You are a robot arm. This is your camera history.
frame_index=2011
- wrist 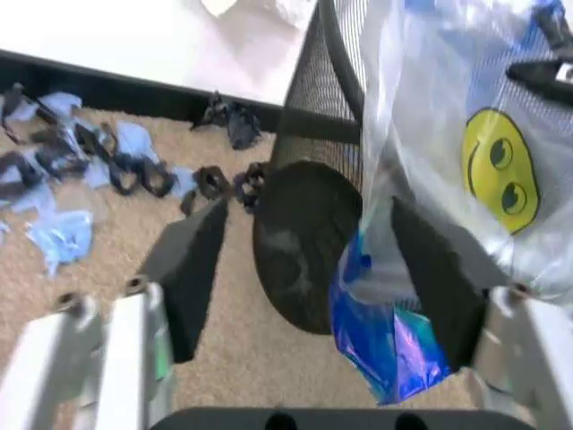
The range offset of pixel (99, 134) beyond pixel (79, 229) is 8 centimeters.
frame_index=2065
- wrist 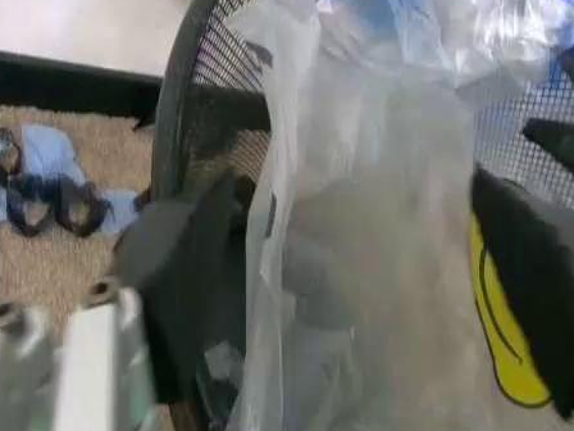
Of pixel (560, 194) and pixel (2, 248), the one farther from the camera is pixel (2, 248).
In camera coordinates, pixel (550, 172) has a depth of 23 centimeters.
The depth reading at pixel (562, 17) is 21 centimeters.
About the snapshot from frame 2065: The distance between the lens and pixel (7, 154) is 44 centimeters.
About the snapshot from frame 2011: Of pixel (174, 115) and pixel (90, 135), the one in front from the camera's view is pixel (90, 135).
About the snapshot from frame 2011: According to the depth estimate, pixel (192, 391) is 32 centimeters from the camera.
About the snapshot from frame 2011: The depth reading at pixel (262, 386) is 35 centimeters.
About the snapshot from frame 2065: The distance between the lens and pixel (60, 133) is 46 centimeters.
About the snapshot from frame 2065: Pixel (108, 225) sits 45 centimeters from the camera.
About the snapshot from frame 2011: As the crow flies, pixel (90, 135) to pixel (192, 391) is 30 centimeters.
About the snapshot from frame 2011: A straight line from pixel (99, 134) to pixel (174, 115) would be 12 centimeters long.
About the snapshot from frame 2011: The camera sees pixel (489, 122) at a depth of 27 centimeters.
